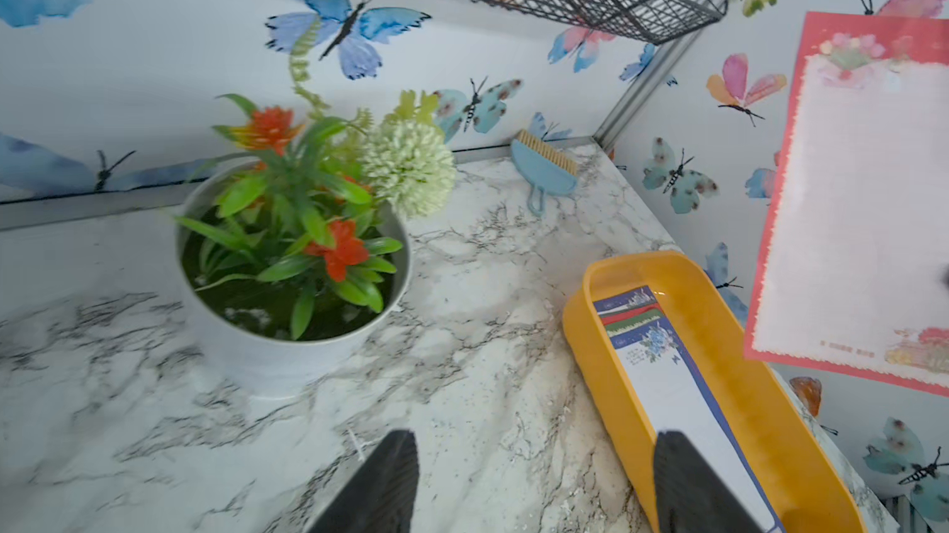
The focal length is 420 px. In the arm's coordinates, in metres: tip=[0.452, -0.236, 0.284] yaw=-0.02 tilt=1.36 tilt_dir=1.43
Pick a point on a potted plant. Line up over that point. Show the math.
Potted plant: pixel (289, 240)
Going straight down, the gripper lands: below the image
Gap right in the image ~ -0.082 m
Gap up in the image ~ 0.119 m
Image right, in the arm's axes = (cos(yaw), sin(yaw)) = (cos(-0.02), sin(-0.02)) = (1.000, -0.020)
Image up, in the arm's axes = (-sin(yaw), cos(yaw)) = (0.020, 1.000)
Move = gap right * image right + gap up * image up = -0.082 * (1.000, -0.020) + 0.119 * (0.020, 1.000) = (-0.080, 0.121) m
Target = tip + move = (0.452, -0.236) + (-0.080, 0.121) = (0.372, -0.115) m
Distance to move = sqrt((-0.080)**2 + 0.121**2) = 0.145 m
Lined up before the move (within 0.02 m)? 0.145 >= 0.02, so no
